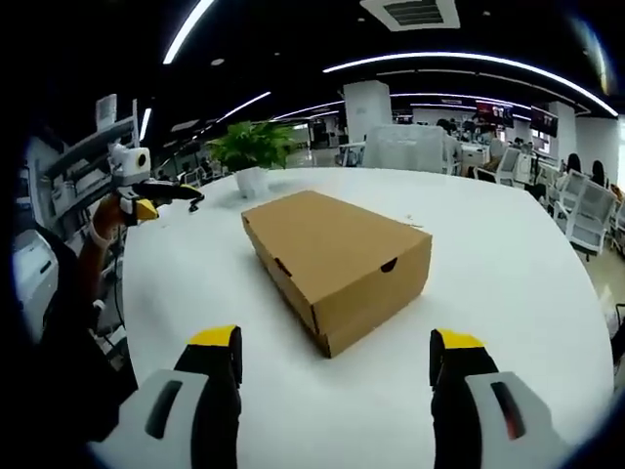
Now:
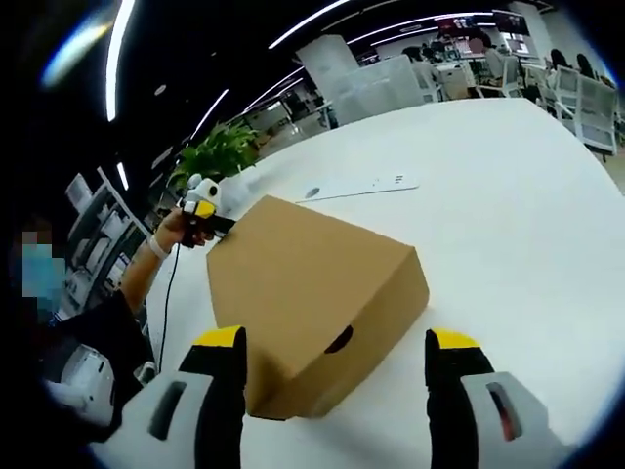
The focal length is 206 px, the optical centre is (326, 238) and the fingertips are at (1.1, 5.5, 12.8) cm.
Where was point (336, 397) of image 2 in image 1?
[340, 343]
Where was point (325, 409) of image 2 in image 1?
[335, 350]
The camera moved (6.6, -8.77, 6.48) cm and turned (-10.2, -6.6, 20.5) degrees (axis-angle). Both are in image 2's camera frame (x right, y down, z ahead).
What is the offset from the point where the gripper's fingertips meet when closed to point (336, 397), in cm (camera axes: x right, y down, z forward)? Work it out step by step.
Same point in image 1: (340, 343)
Lens distortion: too large to triangulate
Estimated depth ≈ 13.8 cm
Right of the camera ≈ 0.8 cm
Down from the camera ≈ 13.6 cm
Offset = (right, down, depth) - fingertips = (0.8, 13.6, 13.8) - (1.1, 5.5, 12.8) = (-0.3, 8.1, 1.0) cm
Between the fingers? no
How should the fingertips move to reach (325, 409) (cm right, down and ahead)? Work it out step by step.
Same point in image 1: (335, 350)
Lens distortion: too large to triangulate
Estimated depth ≈ 13.8 cm
Right of the camera ≈ -0.1 cm
Down from the camera ≈ 15.5 cm
Offset = (right, down, depth) - fingertips = (-0.1, 15.5, 13.8) - (1.1, 5.5, 12.8) = (-1.2, 10.0, 1.0) cm
Between the fingers? no
